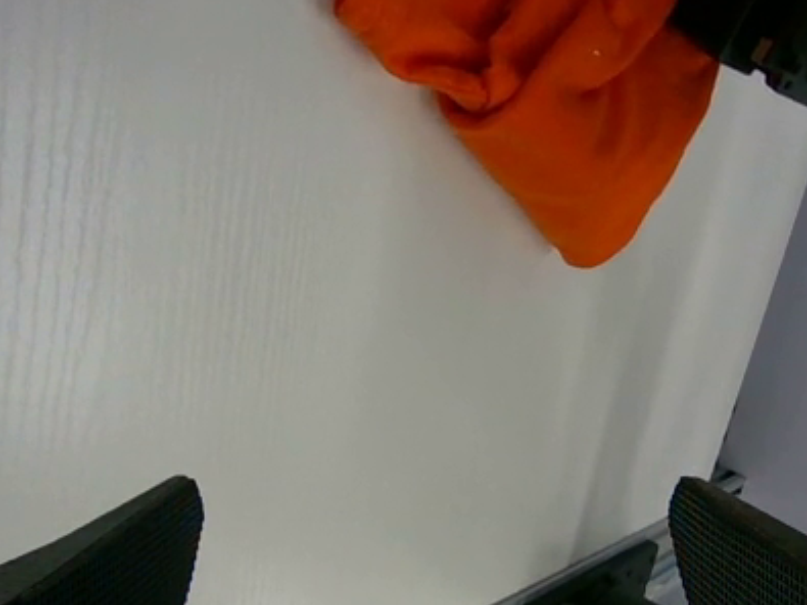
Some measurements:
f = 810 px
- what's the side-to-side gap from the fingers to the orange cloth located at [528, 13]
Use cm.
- 3.3 cm to the right
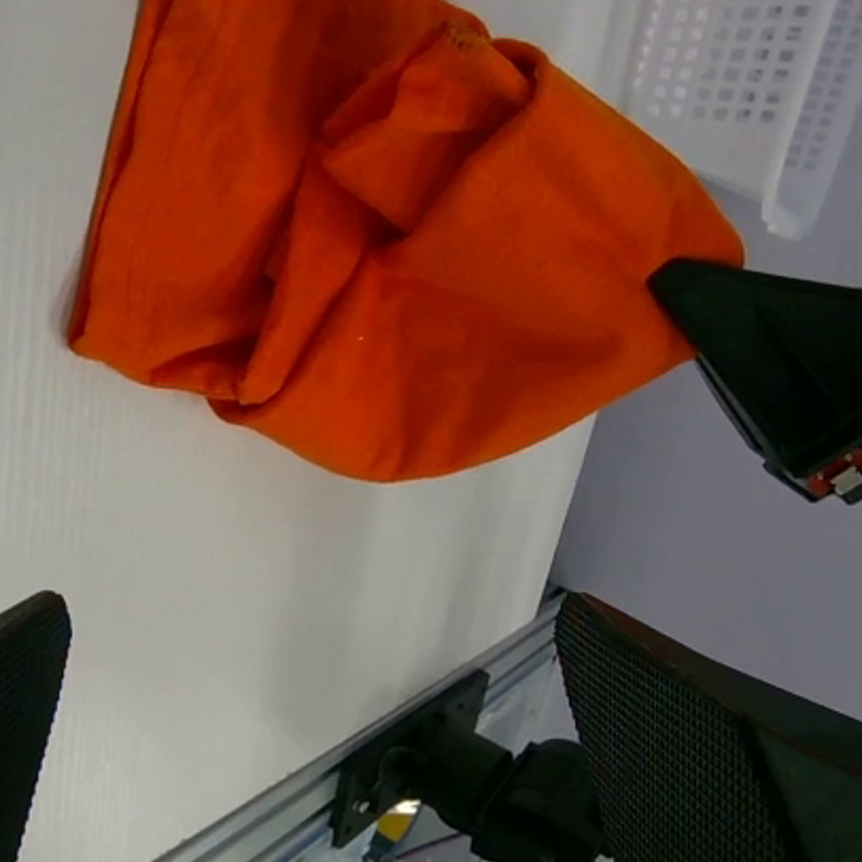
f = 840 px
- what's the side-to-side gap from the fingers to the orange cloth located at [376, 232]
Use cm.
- 2.1 cm to the right
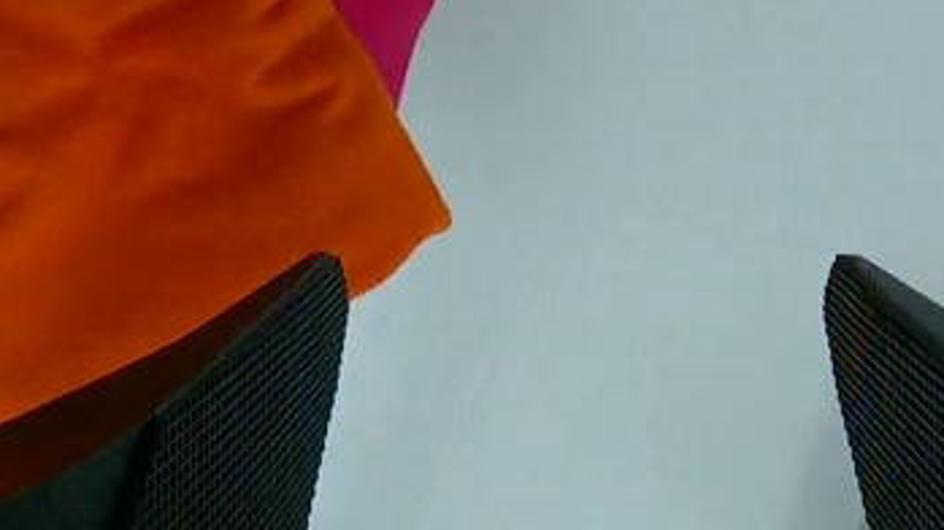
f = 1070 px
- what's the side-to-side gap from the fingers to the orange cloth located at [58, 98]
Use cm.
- 9.8 cm to the left
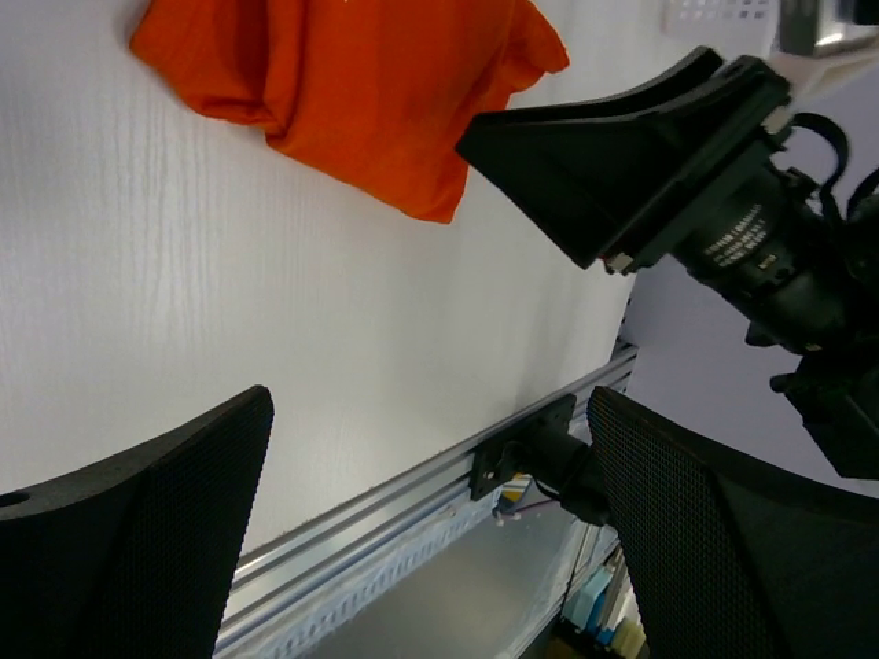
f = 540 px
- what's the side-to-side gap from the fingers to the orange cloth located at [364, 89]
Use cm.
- 3.2 cm to the left
